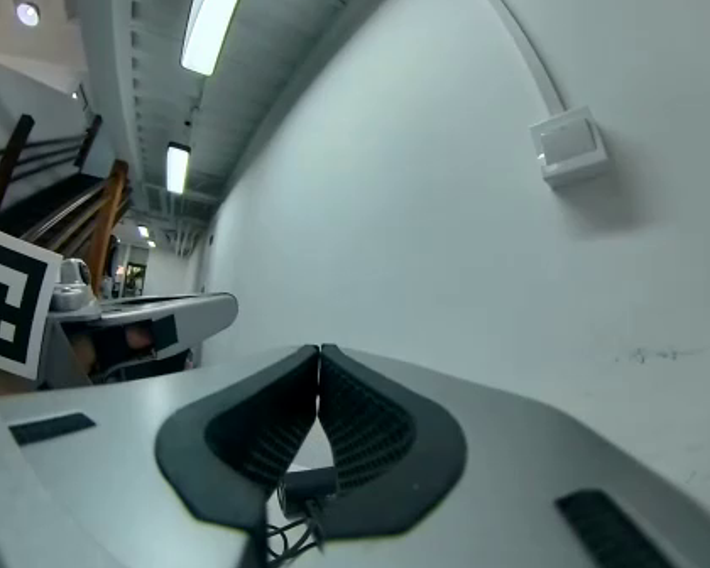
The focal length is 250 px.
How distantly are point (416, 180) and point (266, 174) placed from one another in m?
1.18

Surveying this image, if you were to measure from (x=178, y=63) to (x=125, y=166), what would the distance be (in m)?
1.60

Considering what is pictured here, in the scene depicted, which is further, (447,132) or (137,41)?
(137,41)

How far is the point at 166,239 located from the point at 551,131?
15.615 ft

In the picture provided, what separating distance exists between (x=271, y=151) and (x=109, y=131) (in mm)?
1784

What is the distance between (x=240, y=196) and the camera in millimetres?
1900

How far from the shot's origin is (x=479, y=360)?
387mm

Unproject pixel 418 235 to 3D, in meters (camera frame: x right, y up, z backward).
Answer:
(0.125, 0.091, -0.491)

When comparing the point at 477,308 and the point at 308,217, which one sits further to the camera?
the point at 308,217

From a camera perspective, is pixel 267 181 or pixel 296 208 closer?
pixel 296 208

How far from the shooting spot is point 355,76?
0.68 metres

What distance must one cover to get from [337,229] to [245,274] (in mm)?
954

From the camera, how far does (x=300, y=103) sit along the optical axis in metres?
1.07

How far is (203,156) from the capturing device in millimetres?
2212

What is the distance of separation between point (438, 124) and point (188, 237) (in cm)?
440.9

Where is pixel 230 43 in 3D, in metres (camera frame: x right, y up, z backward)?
(-0.712, 1.378, -0.959)

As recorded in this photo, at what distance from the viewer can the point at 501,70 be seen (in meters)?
0.33

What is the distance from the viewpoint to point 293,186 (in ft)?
3.33

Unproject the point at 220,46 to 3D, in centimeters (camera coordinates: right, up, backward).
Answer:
(-59.8, 104.8, -73.6)

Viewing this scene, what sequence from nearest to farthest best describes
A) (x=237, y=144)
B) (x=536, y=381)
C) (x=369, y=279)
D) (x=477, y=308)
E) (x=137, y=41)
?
(x=536, y=381) < (x=477, y=308) < (x=369, y=279) < (x=137, y=41) < (x=237, y=144)

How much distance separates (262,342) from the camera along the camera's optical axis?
112.2 centimetres

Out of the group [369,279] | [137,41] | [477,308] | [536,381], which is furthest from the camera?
[137,41]

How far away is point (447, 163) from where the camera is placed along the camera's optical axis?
1.429ft
